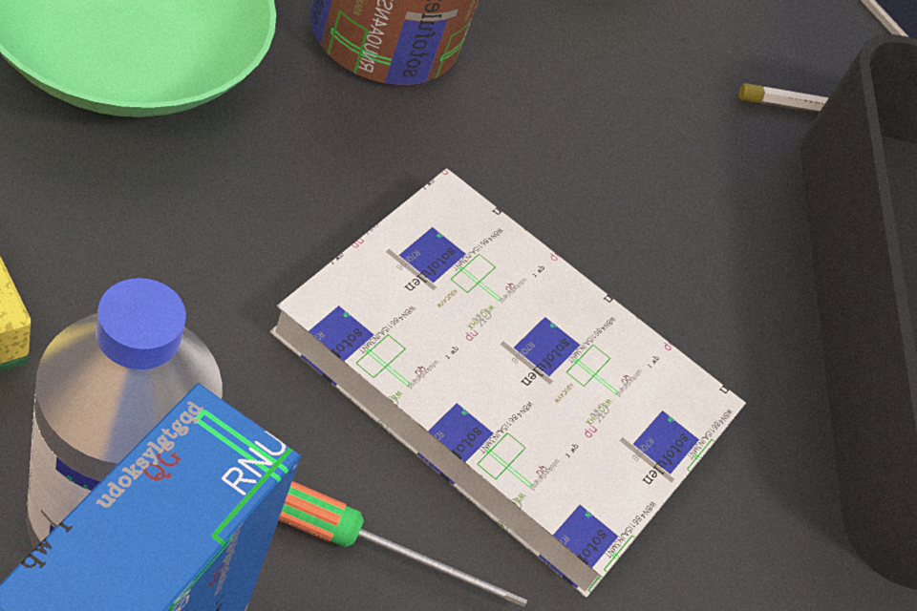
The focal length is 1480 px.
Question: Can you measure the screwdriver @ x=347, y=528 to the book @ x=509, y=375?
Answer: Around 11.5 centimeters

Question: Which is farther away in this picture, the book @ x=509, y=375 or the spot at pixel x=913, y=18?
Answer: The spot at pixel x=913, y=18

Question: Depth check: is the screwdriver @ x=347, y=528 in front of the spot at pixel x=63, y=419 from the camera's point of view?
Answer: No

Question: What's nearer the camera in this picture, the spot at pixel x=492, y=407 or the spot at pixel x=429, y=38?
Answer: The spot at pixel x=492, y=407

